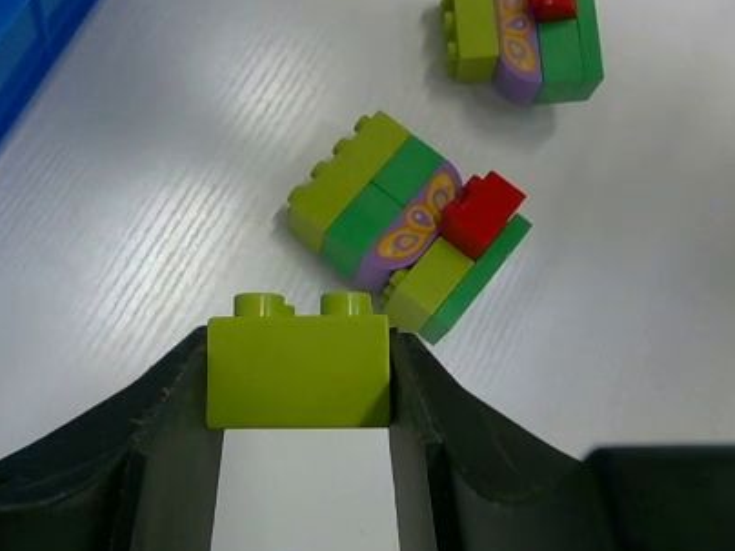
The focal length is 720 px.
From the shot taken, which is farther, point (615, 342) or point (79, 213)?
point (615, 342)

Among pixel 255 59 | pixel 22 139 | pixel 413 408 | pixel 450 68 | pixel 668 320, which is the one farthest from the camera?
pixel 668 320

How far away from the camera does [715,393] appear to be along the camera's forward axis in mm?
402

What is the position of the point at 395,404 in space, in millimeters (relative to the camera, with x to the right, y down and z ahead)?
(5, 22, 125)

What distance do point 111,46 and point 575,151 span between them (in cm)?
24.5

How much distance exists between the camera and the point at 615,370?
38.2 cm

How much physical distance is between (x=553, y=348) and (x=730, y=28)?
0.795 feet

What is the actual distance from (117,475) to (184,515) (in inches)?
1.26

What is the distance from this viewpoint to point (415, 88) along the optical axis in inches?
14.38

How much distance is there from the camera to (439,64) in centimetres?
37.2

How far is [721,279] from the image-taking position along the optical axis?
0.415 meters

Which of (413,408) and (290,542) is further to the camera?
(290,542)

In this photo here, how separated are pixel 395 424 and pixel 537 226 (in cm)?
27.2

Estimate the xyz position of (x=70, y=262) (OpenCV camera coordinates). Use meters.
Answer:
(-0.127, -0.005, 0.297)

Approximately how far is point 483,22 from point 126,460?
0.314 m

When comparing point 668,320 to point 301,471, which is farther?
point 668,320

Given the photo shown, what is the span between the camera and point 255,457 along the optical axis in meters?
0.313

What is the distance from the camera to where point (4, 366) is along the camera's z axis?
0.931ft

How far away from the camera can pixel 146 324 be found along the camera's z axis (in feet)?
1.000

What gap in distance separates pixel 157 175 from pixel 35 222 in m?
0.055

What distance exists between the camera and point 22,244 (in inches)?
11.50

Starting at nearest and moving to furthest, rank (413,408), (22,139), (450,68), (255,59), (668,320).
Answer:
(413,408) → (22,139) → (255,59) → (450,68) → (668,320)

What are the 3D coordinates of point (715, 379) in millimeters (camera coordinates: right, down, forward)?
(193, 57, 404)
